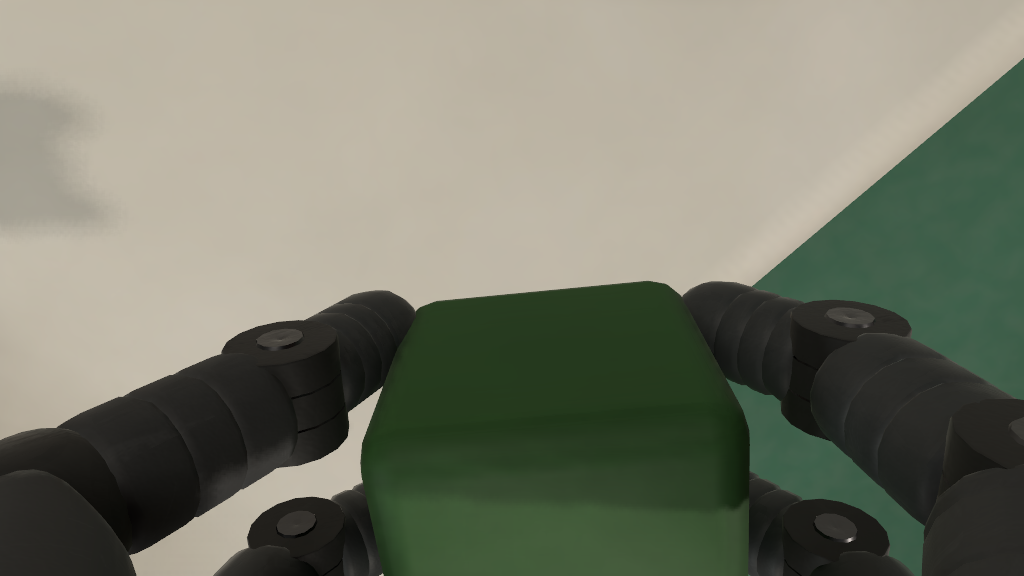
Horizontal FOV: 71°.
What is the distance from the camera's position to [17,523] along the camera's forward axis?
0.063m

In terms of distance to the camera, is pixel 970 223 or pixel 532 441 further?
pixel 970 223

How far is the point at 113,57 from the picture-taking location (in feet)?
0.839

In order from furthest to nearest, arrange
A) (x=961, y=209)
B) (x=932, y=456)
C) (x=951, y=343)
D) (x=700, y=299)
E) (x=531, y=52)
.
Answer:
1. (x=951, y=343)
2. (x=961, y=209)
3. (x=531, y=52)
4. (x=700, y=299)
5. (x=932, y=456)

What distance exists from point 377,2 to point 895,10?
174 millimetres

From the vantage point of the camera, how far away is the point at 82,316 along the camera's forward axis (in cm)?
29.7

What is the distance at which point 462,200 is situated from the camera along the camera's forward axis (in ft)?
0.887

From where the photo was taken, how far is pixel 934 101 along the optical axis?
25.2 cm

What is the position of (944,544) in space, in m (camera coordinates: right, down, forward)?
(0.039, 0.023, 0.065)

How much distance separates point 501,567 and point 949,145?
1.207m

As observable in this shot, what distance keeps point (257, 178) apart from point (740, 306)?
8.27 inches

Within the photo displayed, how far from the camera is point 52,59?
0.257 meters

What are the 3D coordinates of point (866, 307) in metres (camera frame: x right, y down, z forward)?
(0.054, 0.003, 0.108)

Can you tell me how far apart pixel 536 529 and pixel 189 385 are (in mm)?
47

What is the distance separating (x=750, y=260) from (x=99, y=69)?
251mm

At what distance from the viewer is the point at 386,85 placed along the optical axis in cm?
25.5

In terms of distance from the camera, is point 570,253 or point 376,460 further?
point 570,253

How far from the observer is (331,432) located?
104 millimetres

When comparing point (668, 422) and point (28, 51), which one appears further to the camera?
point (28, 51)

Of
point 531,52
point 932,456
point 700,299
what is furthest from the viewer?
point 531,52

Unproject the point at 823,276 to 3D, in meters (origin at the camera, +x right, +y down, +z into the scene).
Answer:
(0.505, -0.019, 1.162)

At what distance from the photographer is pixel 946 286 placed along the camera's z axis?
45.62 inches
